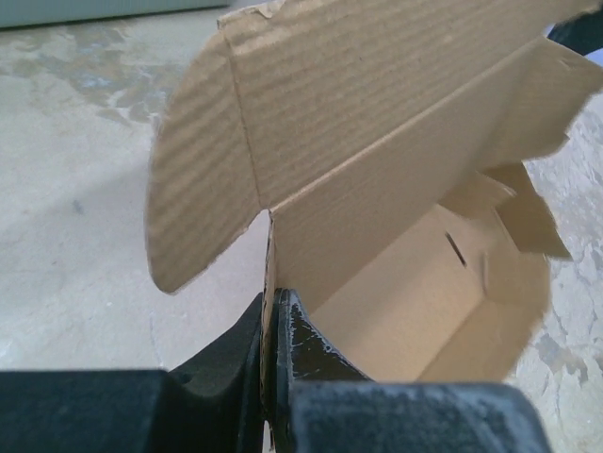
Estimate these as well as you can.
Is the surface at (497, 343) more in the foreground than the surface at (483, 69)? No
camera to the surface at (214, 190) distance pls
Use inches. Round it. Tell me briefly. Looks like 4 inches.
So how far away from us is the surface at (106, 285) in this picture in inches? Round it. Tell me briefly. Roughly 9 inches.
